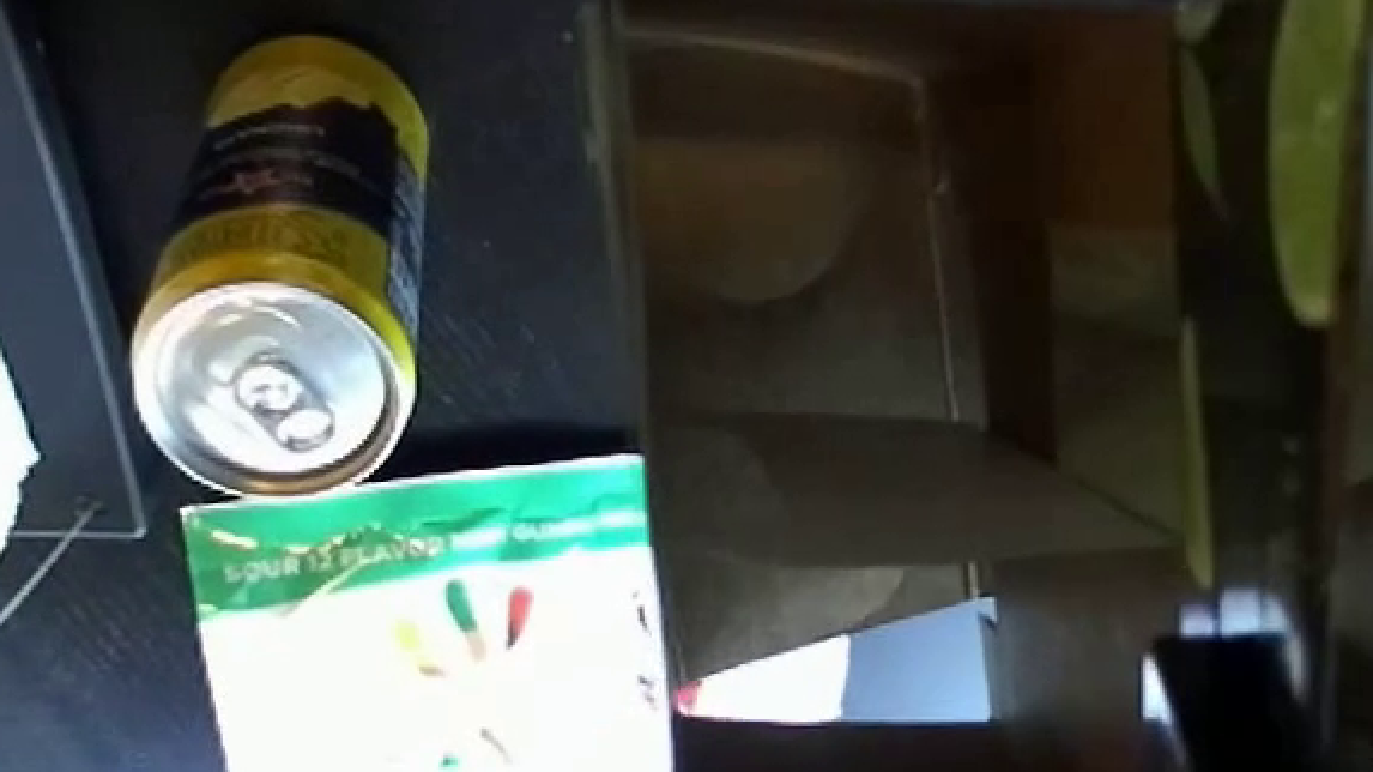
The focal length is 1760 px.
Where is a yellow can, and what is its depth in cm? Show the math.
Position in the image: (274, 346)
Edges: (162, 256), (423, 275)
Size in pixels = sqrt((423 - 162)^2 + (275 - 256)^2) = 262 px
Actual size: about 5.5 cm
Depth = focal length * actual size / size in pixels = 1760 * 5.5 / 262 = 36.9 cm
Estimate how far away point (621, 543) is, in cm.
57.6
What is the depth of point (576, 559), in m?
0.573
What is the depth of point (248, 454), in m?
0.384
